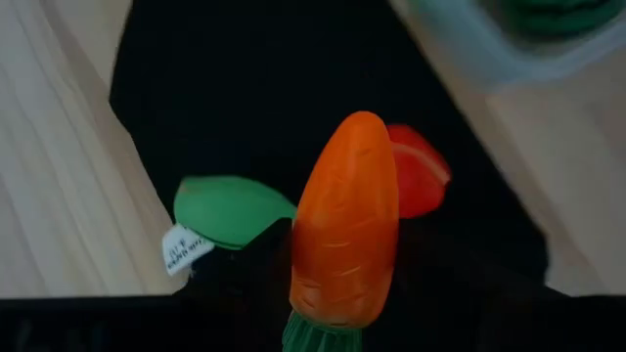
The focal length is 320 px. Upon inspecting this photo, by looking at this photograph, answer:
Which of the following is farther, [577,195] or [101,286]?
[101,286]

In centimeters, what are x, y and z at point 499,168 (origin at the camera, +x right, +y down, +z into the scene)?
(12.4, -0.7, 21.2)

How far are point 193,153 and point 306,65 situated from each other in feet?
0.379

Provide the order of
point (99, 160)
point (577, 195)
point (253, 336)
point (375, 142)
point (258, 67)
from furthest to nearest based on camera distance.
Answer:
point (99, 160)
point (258, 67)
point (577, 195)
point (375, 142)
point (253, 336)

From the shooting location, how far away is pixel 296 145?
0.239 meters

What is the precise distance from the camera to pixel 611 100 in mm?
200

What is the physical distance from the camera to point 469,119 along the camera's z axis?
21.8 cm

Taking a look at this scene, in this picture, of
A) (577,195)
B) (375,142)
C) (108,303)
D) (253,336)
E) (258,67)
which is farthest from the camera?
(258,67)

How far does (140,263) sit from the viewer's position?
10.58 inches

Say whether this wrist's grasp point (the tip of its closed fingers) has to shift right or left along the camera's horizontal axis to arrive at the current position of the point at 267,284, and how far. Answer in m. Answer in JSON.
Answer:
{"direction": "left", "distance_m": 0.021}

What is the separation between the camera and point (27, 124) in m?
0.304

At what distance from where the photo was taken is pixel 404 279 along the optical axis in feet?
0.309

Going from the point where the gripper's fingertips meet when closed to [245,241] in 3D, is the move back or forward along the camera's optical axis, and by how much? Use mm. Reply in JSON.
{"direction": "forward", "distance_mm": 100}

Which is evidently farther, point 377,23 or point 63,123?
point 63,123

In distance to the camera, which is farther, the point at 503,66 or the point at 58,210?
the point at 58,210

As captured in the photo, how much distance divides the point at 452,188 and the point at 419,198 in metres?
0.039

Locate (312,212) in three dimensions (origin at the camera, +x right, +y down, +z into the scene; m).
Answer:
(-0.001, 0.012, 0.108)

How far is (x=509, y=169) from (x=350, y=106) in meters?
0.116

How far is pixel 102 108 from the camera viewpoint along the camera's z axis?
11.28 inches

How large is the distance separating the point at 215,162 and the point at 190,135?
33mm

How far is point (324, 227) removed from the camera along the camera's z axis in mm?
107

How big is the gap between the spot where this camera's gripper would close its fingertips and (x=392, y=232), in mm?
17

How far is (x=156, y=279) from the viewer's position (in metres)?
0.264

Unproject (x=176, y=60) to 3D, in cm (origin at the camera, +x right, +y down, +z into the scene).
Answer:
(-11.7, -10.0, 26.5)

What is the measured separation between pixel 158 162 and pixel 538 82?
29.1 cm

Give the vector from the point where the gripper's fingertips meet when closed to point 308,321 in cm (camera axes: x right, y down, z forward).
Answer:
(-1.3, 3.3, 0.6)

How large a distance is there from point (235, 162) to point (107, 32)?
18.2 cm
